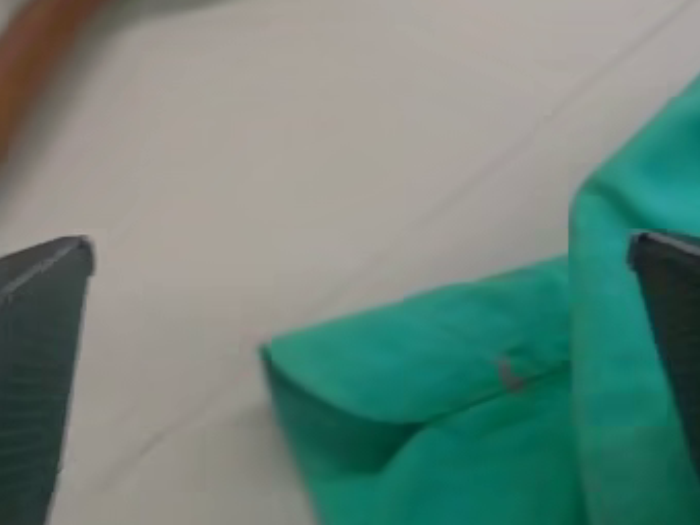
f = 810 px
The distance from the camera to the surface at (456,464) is 18 cm.
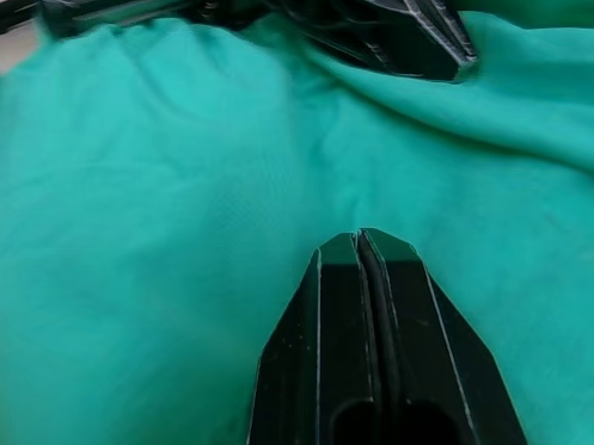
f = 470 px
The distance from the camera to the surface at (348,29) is 12 cm.
